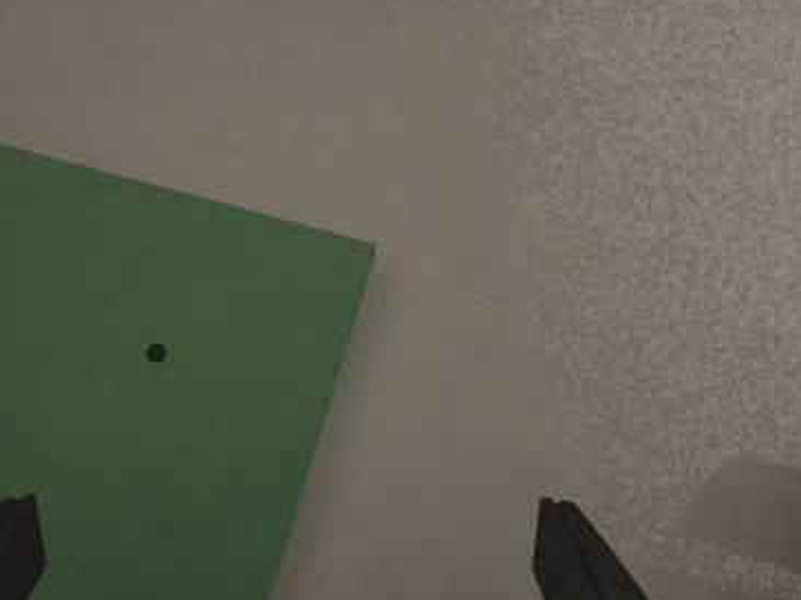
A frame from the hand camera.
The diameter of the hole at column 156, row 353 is 0.005 metres.
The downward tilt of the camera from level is 72 deg.
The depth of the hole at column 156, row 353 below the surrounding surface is 0.006 metres.
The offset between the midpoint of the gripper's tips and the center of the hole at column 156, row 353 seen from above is 0.057 metres.
